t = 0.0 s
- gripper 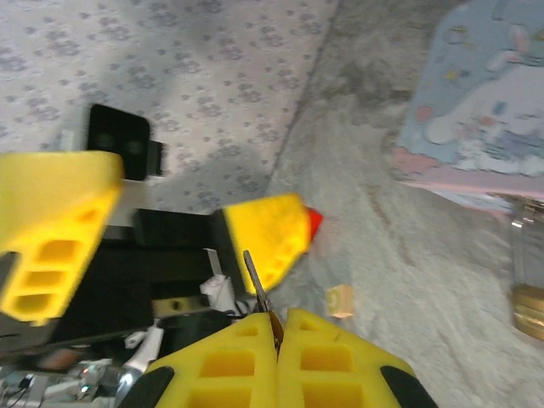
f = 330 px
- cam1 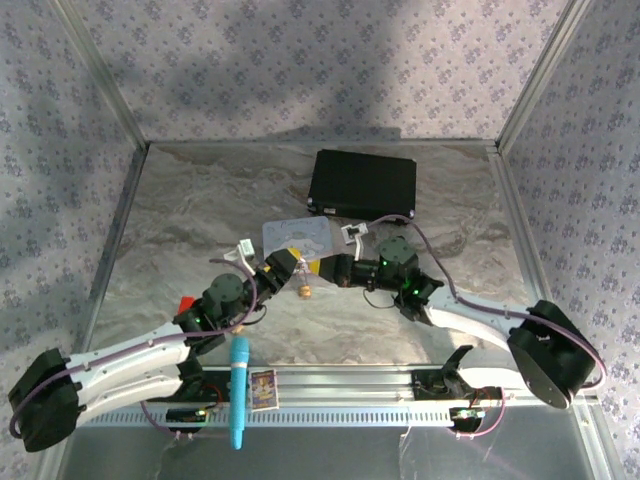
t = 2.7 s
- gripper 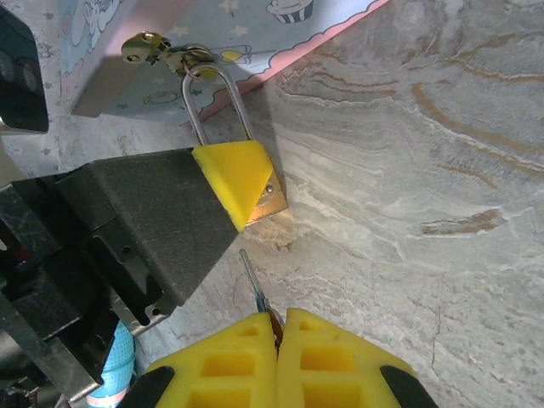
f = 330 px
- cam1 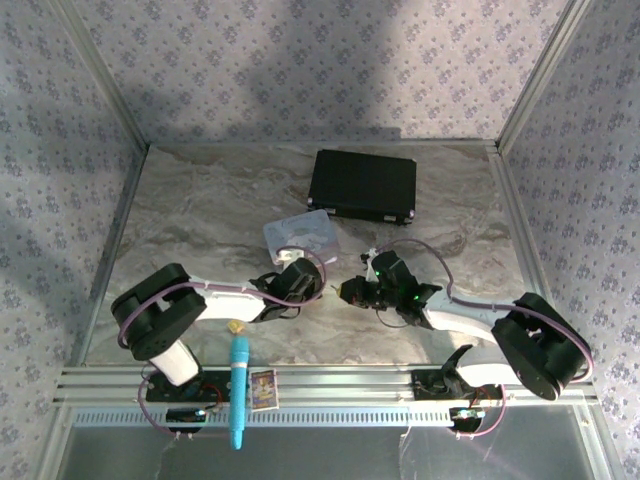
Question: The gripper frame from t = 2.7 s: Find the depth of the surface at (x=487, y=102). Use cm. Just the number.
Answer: 9.9

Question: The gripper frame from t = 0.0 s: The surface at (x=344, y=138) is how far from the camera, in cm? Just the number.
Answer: 46.6

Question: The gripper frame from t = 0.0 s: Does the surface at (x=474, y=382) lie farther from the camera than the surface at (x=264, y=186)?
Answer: No.

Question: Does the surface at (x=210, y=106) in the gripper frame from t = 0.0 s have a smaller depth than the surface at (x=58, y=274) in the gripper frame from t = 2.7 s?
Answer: No.

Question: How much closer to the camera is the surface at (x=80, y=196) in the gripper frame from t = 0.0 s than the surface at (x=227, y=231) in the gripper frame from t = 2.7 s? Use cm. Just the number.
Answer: 3.0

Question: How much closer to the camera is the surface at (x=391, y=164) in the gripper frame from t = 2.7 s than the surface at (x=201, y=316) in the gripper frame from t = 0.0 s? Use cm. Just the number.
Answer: 26.5

